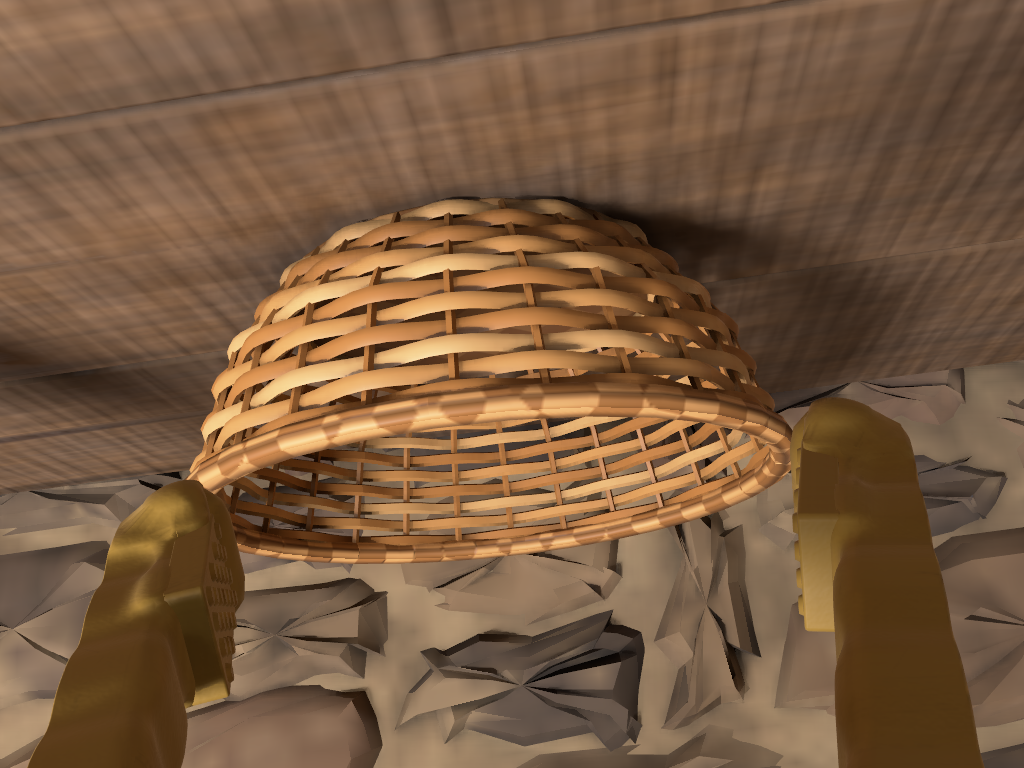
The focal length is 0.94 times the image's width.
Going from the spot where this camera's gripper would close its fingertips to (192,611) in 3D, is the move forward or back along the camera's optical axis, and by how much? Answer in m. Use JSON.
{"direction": "back", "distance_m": 0.037}

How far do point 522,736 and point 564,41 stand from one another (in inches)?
18.07

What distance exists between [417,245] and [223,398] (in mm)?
99

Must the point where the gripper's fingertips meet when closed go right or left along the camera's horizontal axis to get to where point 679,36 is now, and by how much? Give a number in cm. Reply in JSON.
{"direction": "right", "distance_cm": 5.3}

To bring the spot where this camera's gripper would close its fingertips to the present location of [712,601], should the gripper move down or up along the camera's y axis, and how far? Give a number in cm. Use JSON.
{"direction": "down", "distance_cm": 12.0}

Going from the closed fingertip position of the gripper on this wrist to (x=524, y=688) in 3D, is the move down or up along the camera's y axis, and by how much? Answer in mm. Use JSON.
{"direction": "down", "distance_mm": 175}

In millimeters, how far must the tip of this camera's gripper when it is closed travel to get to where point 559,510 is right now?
377

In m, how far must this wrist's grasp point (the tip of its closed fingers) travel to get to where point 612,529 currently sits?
0.37

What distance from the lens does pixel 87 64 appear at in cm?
28.9

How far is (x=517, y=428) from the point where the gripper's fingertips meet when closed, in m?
0.51

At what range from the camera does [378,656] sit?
654mm

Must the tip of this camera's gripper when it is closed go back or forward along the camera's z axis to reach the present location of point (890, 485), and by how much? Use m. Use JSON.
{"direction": "back", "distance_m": 0.033}

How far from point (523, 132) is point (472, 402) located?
0.10m

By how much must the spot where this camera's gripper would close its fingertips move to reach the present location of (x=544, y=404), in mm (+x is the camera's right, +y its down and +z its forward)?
(11, -15, 136)

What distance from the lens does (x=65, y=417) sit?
56.9cm

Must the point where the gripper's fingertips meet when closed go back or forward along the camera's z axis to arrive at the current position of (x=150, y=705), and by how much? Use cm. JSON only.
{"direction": "back", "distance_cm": 5.8}

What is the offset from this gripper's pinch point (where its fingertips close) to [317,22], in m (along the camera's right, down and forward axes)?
(-0.056, -0.127, 0.110)

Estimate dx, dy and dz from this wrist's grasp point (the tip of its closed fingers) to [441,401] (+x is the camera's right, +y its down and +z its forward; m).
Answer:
(-0.022, -0.016, 0.135)

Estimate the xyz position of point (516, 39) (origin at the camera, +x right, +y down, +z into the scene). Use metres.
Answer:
(0.001, -0.106, 0.298)

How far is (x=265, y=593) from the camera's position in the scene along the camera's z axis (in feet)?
2.20
